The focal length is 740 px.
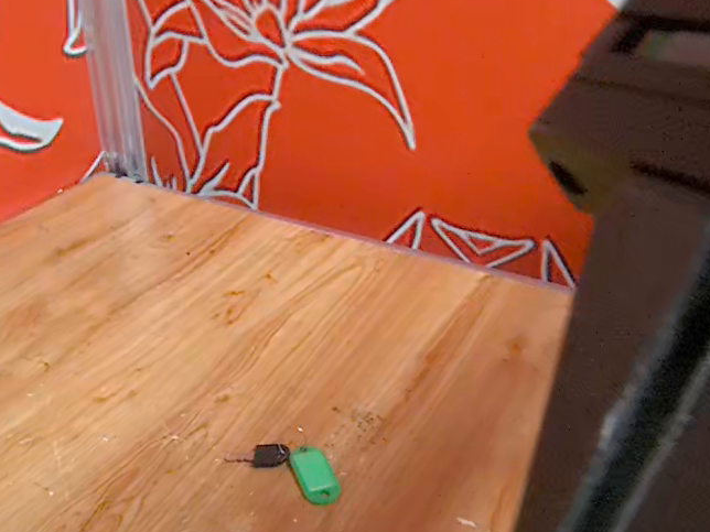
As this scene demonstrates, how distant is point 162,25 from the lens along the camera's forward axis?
86.7cm

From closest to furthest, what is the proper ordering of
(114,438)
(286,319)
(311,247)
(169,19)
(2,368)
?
(114,438), (2,368), (286,319), (311,247), (169,19)

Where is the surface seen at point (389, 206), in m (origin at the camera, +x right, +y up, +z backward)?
(0.040, 0.055, -0.829)

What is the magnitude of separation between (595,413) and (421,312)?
0.542 meters

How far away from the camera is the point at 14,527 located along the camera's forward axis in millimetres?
410

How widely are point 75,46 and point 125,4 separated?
7.0cm

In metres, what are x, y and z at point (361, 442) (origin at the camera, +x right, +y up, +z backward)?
(0.005, -0.111, -0.480)

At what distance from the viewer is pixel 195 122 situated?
2.936 feet

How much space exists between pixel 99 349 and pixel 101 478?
0.464 feet

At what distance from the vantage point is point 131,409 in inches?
19.89

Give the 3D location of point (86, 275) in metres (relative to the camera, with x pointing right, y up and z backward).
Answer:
(-0.236, -0.012, -0.668)

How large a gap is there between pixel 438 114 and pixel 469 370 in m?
0.300

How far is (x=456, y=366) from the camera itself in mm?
561

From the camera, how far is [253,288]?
656 millimetres

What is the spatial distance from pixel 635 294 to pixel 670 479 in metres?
0.022

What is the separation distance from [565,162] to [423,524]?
1.120 feet

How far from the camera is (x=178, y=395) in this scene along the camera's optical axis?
1.705 feet

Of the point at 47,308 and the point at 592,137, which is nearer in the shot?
the point at 592,137

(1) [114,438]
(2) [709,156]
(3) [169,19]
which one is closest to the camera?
(2) [709,156]

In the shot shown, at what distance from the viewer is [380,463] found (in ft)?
1.520

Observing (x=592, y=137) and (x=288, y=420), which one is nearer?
(x=592, y=137)

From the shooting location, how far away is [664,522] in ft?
0.248

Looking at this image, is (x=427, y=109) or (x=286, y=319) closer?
(x=286, y=319)
